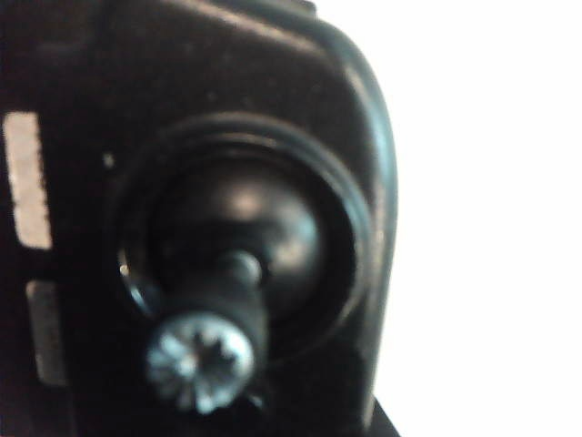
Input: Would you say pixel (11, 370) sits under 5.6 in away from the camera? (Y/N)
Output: Y
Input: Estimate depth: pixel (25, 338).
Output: Estimated at 2.8 in.
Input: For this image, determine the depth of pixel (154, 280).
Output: Close to 2.3 in.
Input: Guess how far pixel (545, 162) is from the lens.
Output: 3.4 in.
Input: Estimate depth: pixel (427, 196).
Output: About 3.5 in.
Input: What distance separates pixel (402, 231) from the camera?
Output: Looks like 3.7 in.
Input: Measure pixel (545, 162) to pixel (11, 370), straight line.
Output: 4.3 in or so.
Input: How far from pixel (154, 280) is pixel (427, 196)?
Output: roughly 2.3 in
